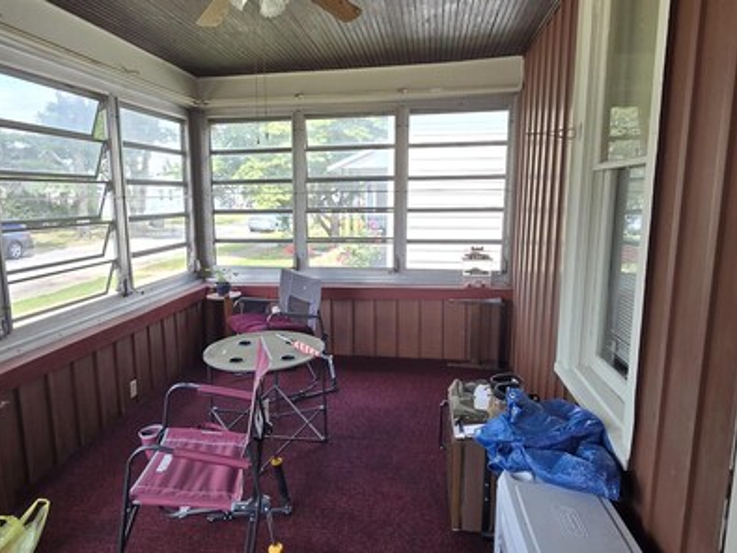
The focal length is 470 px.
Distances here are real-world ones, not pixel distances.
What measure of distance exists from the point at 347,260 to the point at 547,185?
86.1 inches

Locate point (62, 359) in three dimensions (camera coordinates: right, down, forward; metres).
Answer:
(-1.81, 0.49, 2.69)

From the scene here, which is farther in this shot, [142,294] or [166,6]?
[142,294]

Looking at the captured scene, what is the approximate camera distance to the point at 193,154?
15.0 feet

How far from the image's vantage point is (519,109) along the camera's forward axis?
4.04m

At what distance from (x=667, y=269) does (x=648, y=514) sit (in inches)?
29.6

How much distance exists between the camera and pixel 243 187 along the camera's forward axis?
4625 millimetres

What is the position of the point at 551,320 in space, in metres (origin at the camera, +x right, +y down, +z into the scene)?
(1.04, 0.25, 2.74)

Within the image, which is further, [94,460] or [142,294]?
[142,294]

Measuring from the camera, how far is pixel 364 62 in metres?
4.09

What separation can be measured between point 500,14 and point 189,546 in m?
3.49

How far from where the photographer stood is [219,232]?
4.74 meters

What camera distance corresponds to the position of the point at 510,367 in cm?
411

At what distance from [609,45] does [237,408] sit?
124 inches

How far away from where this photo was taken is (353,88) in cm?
426

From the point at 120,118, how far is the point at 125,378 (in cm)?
192

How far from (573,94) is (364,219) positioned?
241 cm

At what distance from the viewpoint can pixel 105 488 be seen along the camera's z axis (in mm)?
2499

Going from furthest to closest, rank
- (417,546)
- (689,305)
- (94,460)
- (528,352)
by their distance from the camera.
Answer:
(528,352) → (94,460) → (417,546) → (689,305)

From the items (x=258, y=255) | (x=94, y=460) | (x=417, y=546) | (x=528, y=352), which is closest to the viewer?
(x=417, y=546)

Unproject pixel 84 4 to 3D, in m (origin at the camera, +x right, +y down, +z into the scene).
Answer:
(-1.70, -1.62, 2.74)

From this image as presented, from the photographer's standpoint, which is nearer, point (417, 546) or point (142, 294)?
point (417, 546)

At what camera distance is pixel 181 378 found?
412 centimetres
